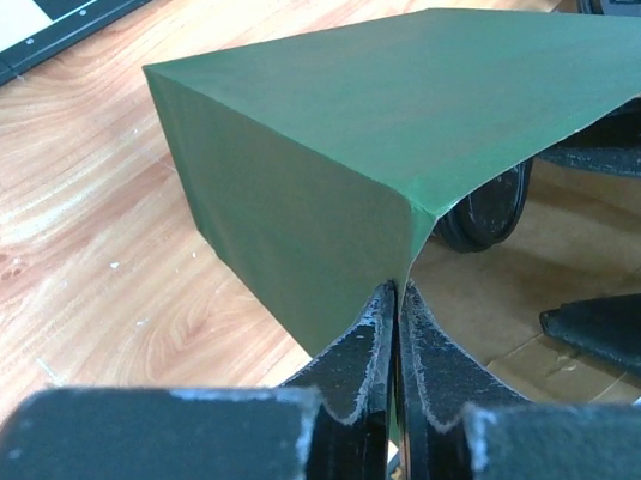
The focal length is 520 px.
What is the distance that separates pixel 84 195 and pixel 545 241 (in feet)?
0.924

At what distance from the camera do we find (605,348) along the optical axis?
19.2 cm

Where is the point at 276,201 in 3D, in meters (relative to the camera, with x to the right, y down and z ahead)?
(-0.016, -0.014, 0.199)

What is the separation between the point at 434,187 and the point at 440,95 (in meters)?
0.067

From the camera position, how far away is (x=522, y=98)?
159mm

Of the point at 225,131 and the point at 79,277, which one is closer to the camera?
the point at 225,131

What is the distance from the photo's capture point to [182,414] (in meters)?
0.035

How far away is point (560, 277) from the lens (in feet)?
0.805

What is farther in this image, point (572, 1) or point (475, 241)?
point (572, 1)

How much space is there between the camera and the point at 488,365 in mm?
219

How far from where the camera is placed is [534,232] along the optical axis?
27.3 centimetres

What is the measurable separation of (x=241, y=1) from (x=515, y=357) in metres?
0.325

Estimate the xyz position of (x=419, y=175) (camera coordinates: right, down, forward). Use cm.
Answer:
(2.5, -1.6, 12.9)

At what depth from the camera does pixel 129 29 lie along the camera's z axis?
37.0 cm

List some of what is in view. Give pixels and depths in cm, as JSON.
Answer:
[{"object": "paper bag", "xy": [363, 97], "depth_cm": 18.7}]

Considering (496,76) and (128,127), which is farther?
(128,127)

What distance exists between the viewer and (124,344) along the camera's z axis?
0.345 metres

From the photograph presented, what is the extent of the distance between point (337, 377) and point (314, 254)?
0.346 feet
